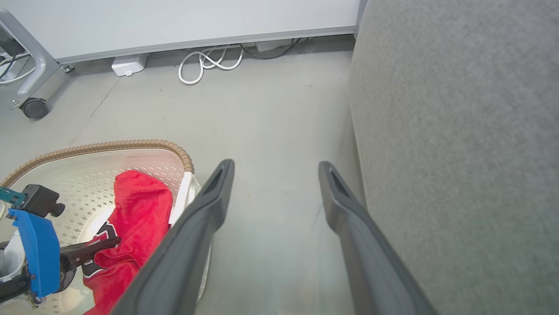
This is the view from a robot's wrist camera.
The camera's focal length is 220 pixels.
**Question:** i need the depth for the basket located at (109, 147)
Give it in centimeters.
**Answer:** approx. 29.1cm

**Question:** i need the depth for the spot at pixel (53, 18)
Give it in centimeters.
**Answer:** approx. 52.1cm

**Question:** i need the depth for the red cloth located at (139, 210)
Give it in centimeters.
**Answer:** approx. 31.4cm

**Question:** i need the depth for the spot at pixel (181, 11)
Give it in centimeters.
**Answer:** approx. 51.5cm

